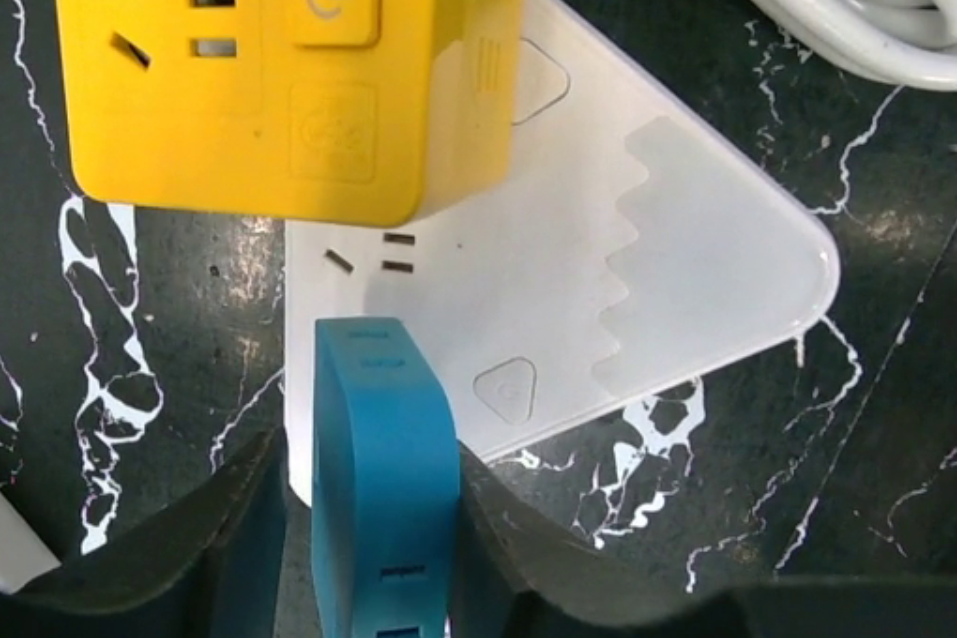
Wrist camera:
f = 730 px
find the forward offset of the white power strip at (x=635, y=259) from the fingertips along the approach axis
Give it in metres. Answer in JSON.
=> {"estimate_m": 0.027}
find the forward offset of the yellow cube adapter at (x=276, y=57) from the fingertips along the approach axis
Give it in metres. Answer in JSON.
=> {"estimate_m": 0.011}
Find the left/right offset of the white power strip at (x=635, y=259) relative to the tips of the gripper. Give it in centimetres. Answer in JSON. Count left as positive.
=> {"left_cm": -5.4}
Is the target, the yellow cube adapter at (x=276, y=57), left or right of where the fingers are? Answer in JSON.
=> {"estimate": "left"}
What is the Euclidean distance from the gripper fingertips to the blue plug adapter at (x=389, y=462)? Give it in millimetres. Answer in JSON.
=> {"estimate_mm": 40}
